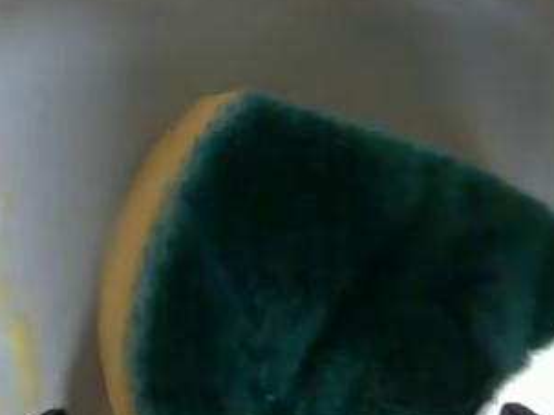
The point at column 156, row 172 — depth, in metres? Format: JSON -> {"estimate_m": 0.097}
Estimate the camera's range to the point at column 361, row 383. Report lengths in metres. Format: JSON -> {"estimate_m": 0.074}
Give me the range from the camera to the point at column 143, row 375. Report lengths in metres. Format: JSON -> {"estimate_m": 0.071}
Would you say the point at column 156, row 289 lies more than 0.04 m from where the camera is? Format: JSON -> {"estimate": true}
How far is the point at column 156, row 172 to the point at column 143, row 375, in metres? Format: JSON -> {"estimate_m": 0.037}
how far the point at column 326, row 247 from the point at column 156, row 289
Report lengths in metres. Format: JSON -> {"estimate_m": 0.021}
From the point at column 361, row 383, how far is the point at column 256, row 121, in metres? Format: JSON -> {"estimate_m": 0.035}
